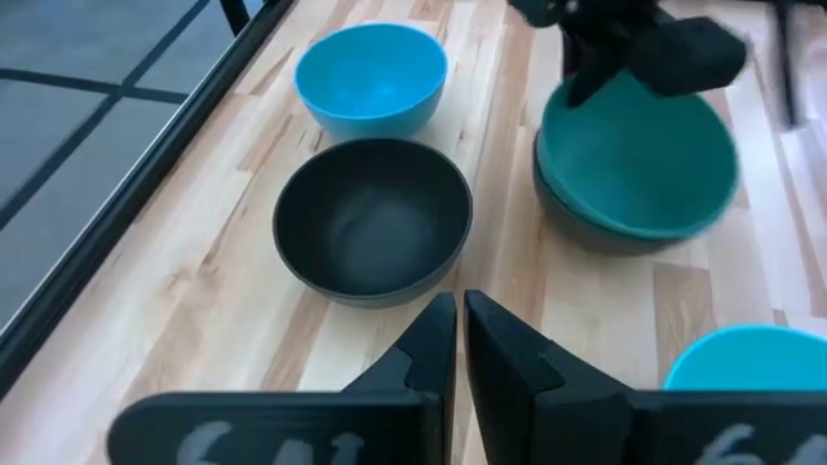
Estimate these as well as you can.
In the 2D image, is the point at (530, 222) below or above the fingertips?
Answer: Above.
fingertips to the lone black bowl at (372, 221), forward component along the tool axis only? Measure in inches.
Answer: 10.4 in.
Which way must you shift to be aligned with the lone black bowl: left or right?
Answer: Left.
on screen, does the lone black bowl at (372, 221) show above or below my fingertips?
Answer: Above.
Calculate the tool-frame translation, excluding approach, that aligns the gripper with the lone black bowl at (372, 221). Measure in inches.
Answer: 2.0 in left, 2.4 in down.
